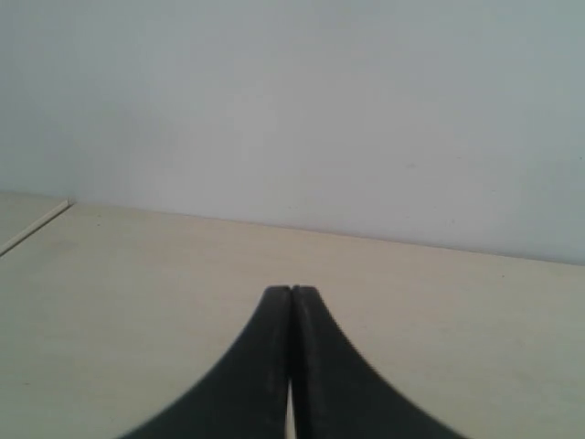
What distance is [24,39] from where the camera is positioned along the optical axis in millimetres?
617

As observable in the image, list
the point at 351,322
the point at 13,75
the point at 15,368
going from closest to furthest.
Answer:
1. the point at 15,368
2. the point at 351,322
3. the point at 13,75

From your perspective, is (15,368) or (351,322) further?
(351,322)

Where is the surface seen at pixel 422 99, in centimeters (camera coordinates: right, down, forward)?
(17.2, -13.1, 59.1)

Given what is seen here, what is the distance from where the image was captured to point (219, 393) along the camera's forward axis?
6.9cm

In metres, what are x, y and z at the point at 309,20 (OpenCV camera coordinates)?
(0.023, -0.221, 0.561)

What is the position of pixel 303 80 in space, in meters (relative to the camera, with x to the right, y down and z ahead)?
(0.017, -0.157, 0.597)

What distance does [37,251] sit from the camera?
580 mm

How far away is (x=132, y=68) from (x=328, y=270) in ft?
1.251

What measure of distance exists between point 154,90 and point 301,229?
296 mm

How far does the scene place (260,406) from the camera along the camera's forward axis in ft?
0.215

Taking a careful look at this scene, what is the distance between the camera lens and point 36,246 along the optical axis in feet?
1.940

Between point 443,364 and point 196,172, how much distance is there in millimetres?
425

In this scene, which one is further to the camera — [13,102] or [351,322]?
[13,102]

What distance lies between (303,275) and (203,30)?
0.341 m

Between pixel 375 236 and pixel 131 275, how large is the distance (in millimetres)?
358

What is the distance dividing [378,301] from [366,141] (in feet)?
0.723

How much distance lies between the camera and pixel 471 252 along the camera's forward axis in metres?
0.679

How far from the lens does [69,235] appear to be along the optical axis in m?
0.627

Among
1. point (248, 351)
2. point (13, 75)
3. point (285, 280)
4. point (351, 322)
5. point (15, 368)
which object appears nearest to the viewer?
point (248, 351)

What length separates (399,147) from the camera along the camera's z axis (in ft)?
2.049

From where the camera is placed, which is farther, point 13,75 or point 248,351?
point 13,75

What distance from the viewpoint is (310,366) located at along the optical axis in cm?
7.9
